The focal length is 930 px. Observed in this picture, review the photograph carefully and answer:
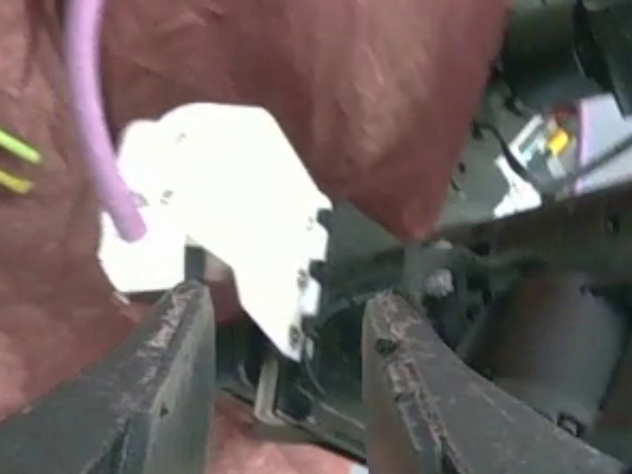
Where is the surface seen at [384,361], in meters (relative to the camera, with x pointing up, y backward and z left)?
(-0.014, -0.108, -0.008)

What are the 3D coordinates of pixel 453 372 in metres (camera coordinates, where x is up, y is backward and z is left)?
(-0.015, -0.103, -0.015)

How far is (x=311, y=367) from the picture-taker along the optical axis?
281 mm

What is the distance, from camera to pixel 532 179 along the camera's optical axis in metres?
0.57

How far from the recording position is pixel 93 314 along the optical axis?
0.38 meters

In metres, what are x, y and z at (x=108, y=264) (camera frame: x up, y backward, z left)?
(-0.007, -0.249, 0.056)

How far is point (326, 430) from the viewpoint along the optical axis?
287 mm

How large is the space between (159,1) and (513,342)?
0.672ft

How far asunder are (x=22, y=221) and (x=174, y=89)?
79 mm

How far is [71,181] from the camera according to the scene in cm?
37.3

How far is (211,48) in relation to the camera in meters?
0.35

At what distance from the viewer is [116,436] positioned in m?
0.09

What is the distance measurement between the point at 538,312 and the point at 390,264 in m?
0.07

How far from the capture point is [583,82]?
0.51 metres

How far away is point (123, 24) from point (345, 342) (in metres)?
0.16

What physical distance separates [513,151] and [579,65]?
0.07 m

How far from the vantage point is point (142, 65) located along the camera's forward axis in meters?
0.36
